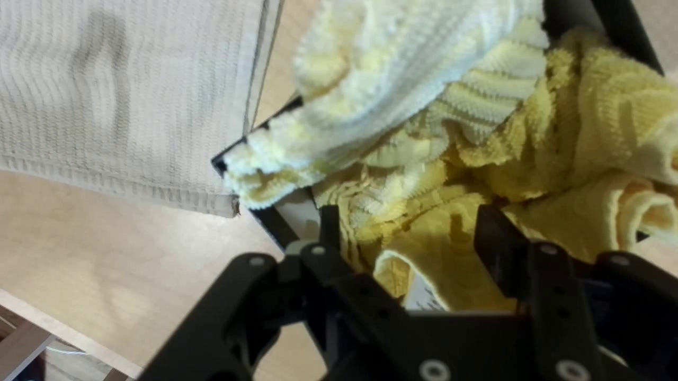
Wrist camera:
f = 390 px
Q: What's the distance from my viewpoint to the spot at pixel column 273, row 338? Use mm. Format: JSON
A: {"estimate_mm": 118}
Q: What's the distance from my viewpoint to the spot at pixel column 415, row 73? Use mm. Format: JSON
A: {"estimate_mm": 129}
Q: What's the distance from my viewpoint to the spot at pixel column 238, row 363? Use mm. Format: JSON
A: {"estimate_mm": 80}
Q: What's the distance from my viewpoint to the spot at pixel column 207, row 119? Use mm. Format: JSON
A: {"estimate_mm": 250}
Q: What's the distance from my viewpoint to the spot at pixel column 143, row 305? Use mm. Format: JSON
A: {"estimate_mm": 305}
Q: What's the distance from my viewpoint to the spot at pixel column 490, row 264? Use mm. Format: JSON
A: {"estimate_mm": 157}
